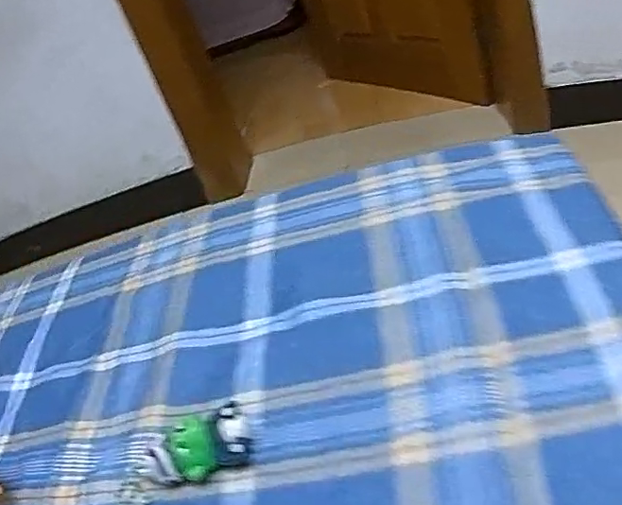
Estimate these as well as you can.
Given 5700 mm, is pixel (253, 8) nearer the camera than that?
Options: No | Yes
Yes
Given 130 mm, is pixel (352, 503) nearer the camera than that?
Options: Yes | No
No
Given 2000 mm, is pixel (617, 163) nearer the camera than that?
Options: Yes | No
Yes
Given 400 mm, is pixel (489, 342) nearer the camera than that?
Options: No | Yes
Yes
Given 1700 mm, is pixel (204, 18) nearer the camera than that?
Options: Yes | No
No
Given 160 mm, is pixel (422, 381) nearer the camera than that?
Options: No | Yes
No
